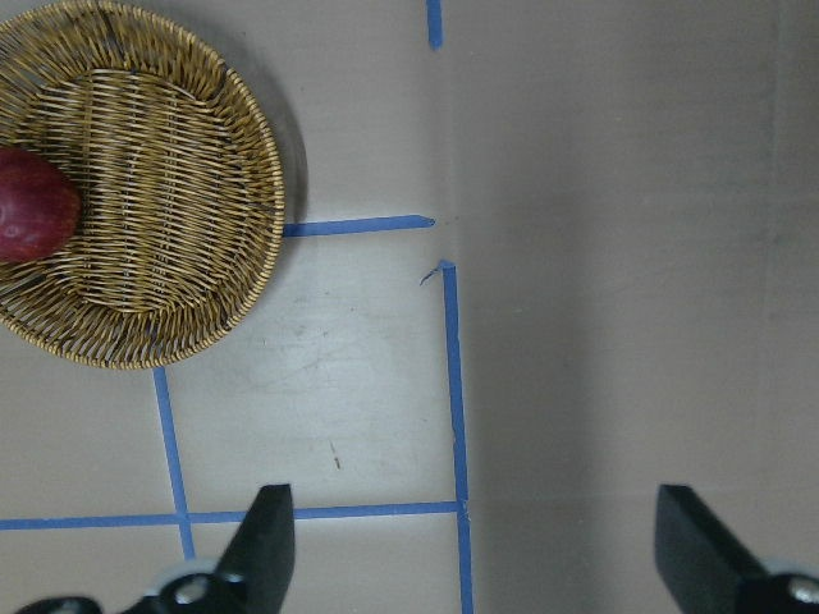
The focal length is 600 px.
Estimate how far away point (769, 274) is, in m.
0.454
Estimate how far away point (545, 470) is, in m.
0.502
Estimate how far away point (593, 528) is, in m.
0.515
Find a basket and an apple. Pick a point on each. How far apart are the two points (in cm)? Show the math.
Basket: at (160, 134), depth ≈ 43.7 cm
Apple: at (41, 204), depth ≈ 40.4 cm
Difference in the image plane ≈ 8.7 cm
Depth difference = 43.7 - 40.4 = 3.3 cm
Total distance = √(difference in the image plane² + depth difference²) = √(8.7² + 3.3²) = 9.3 cm
